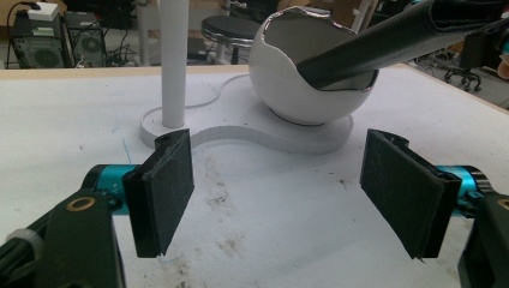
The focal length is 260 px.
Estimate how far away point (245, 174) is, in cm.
23.1
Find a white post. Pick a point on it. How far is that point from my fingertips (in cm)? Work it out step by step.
Where the fingertips would meet: pixel (276, 161), depth ≈ 11.4 cm
White post: pixel (172, 106), depth ≈ 23.2 cm
Forward = object depth − fingertip depth = 23.2 − 11.4 = 11.8 cm
Right of the fingertips ≈ -8.3 cm
Down from the fingertips ≈ -4.1 cm
Distance = √(forward² + right² + down²) = √(11.8² + (-8.3)² + (-4.1)²) = 15.0 cm
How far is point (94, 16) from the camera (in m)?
1.48
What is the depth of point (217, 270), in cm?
15.8
